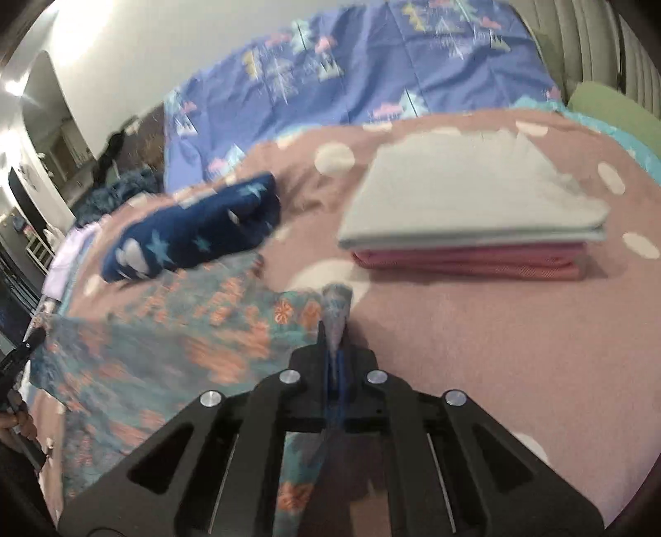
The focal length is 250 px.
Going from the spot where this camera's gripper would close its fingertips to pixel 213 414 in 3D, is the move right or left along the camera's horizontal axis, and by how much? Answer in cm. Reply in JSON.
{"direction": "left", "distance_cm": 3.5}

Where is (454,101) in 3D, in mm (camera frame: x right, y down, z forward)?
(355, -463, 562)

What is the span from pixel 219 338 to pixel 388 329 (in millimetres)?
132

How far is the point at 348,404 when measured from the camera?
70 millimetres

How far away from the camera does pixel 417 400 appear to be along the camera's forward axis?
6.5cm

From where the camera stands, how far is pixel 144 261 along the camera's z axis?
341 millimetres

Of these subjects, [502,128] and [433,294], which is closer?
[433,294]

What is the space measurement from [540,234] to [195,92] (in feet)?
3.645

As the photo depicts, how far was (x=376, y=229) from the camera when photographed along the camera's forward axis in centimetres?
17.2

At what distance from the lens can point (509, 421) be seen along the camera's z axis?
0.084m

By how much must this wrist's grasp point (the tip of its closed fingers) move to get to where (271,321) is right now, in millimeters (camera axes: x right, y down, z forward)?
(-45, 6, 51)

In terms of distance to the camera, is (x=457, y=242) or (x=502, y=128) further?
(x=502, y=128)

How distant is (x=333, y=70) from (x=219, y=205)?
63.4cm

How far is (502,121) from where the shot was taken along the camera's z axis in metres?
0.363

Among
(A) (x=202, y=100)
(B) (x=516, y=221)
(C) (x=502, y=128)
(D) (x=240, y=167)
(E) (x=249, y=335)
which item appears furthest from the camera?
(A) (x=202, y=100)

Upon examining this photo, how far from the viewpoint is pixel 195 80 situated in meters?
0.708

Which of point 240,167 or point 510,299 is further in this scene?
point 240,167

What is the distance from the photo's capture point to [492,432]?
0.048 m

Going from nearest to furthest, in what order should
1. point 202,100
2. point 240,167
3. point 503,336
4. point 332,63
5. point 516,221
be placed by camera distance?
point 503,336, point 516,221, point 240,167, point 332,63, point 202,100

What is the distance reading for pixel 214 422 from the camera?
55 mm

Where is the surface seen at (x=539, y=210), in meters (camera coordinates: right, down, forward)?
(0.155, -0.039, 0.139)

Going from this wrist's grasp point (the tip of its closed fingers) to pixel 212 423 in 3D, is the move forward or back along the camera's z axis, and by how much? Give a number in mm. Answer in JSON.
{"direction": "back", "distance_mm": 75}

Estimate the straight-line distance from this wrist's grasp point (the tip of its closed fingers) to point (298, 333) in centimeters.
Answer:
4.3

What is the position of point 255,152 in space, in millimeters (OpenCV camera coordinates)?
(-171, -251, 525)

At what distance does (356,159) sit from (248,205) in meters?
0.194

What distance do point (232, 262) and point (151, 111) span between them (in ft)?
3.639

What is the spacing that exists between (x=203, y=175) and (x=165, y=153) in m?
0.275
